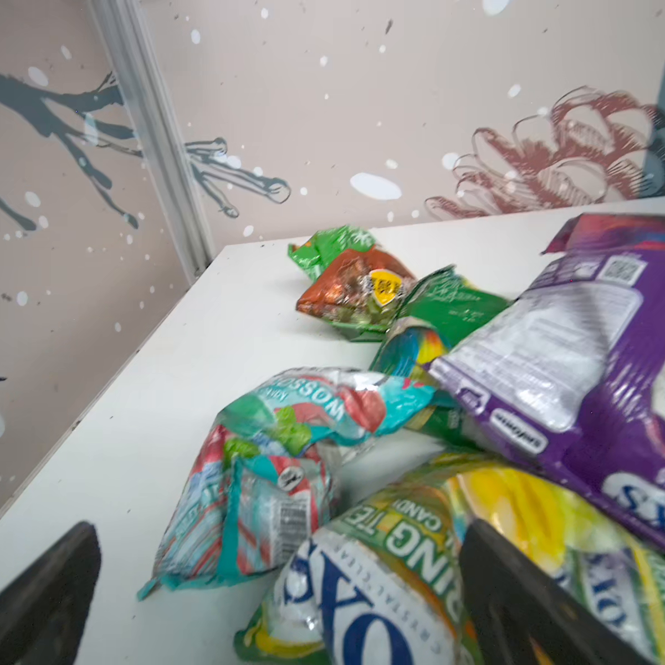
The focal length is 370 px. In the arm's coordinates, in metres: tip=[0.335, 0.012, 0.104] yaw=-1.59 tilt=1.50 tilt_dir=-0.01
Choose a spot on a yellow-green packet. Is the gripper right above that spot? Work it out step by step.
Yellow-green packet: pixel (380, 552)
Spot straight below the gripper: (303, 617)
Error right in the image ≈ 0.027 m
Error up in the image ≈ 0.008 m
Image right, in the arm's axes = (cos(yaw), sin(yaw)) = (cos(-1.59), sin(-1.59)) = (-0.019, -1.000)
Image up, in the arm's axes = (-sin(yaw), cos(yaw)) = (1.000, -0.019)
Move = error right × image right + error up × image up = 0.027 × (-0.019, -1.000) + 0.008 × (1.000, -0.019) = (0.007, -0.027) m
New position = tip + move = (0.335, 0.012) + (0.007, -0.027) = (0.342, -0.015) m
Distance to move = √(0.007² + (-0.027)²) = 0.028 m
Lined up (within 0.02 m)? 0.028 ≥ 0.02, so no
